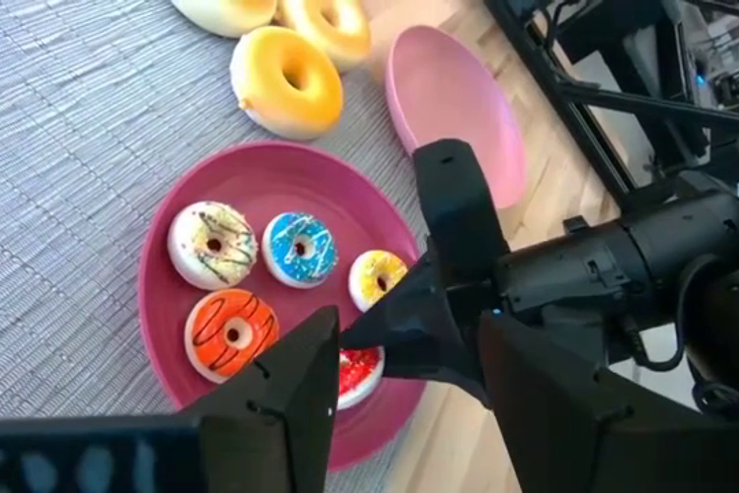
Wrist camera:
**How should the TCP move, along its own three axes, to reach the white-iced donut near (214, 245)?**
101 millimetres left, then 26 millimetres down, then 135 millimetres forward

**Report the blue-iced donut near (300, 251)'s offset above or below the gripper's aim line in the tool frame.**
43 millimetres down

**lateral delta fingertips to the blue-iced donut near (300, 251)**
59 millimetres left

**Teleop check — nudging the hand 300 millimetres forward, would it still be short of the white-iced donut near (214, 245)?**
No

